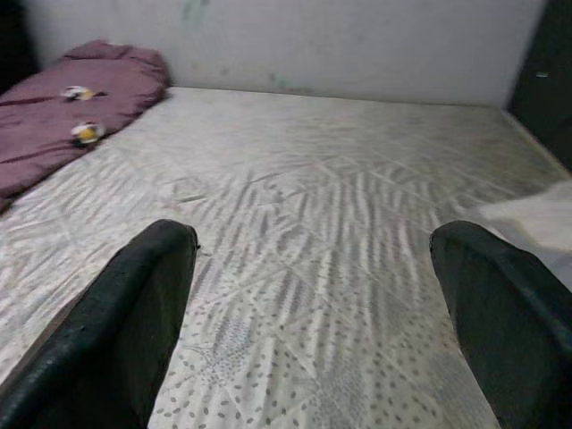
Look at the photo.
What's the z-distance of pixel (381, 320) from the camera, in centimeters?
52.5 cm
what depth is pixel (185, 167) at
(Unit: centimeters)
87.5 cm
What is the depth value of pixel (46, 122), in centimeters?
100.2 cm
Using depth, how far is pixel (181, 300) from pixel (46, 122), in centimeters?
114.2 cm
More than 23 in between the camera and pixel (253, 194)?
yes
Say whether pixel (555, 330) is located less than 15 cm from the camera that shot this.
yes
